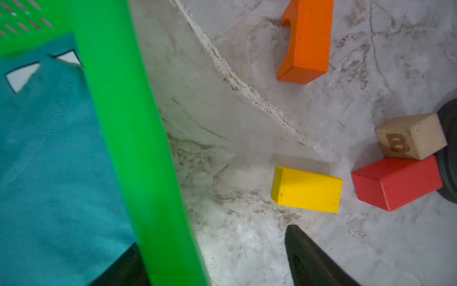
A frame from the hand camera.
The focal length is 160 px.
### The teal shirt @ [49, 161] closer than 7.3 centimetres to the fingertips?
No.

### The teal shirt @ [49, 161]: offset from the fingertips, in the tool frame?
12.7 centimetres left, 2.5 centimetres up, 3.3 centimetres forward.

